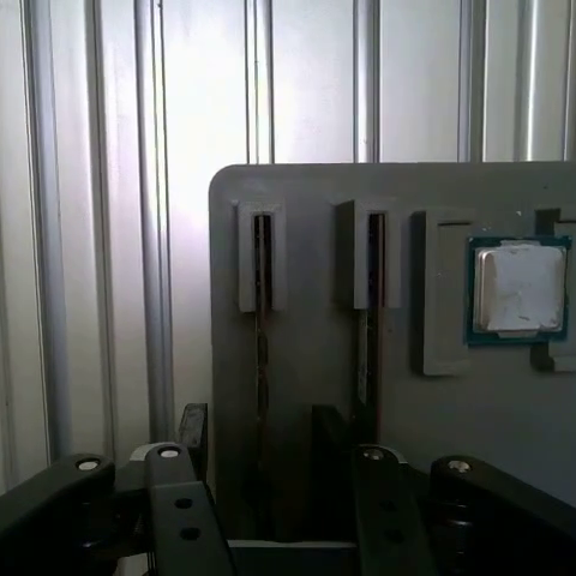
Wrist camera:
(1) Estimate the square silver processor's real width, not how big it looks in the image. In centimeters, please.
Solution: 3.2
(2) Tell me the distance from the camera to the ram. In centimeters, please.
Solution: 15.3
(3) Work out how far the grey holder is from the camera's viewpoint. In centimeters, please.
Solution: 17.0
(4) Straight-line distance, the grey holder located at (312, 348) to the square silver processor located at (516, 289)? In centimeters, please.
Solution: 7.2
